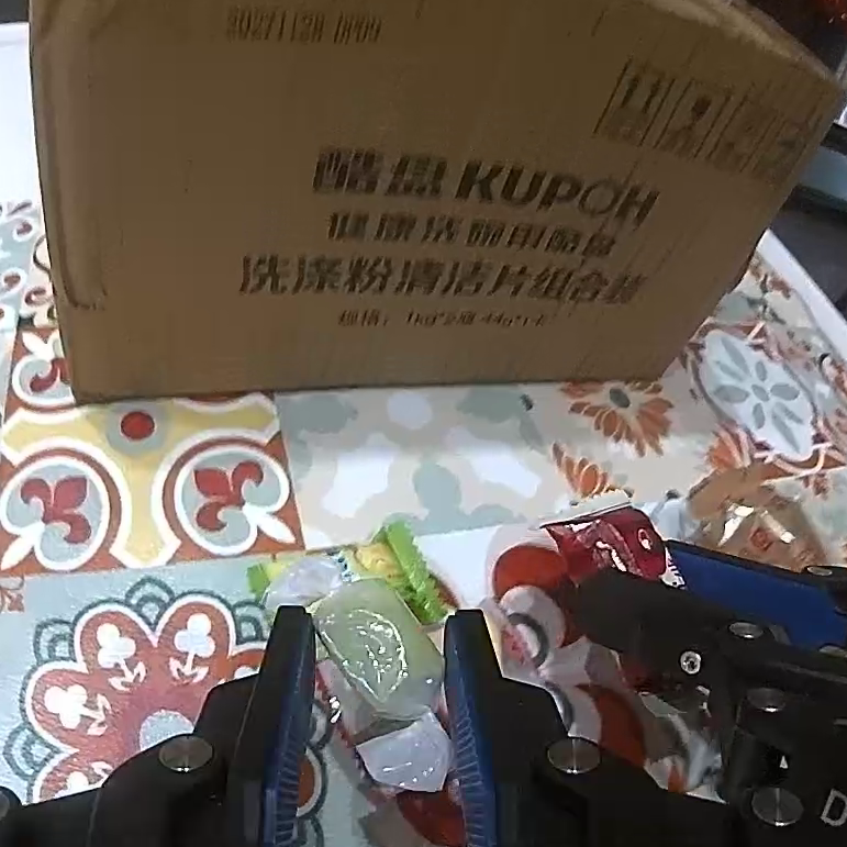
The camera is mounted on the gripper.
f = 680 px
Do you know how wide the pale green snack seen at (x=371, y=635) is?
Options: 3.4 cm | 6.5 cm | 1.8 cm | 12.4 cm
1.8 cm
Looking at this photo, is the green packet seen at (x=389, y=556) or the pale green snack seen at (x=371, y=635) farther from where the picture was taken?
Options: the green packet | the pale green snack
the green packet
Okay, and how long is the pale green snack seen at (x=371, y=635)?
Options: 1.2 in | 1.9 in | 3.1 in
1.2 in
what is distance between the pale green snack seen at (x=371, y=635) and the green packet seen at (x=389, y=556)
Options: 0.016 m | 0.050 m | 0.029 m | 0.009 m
0.050 m
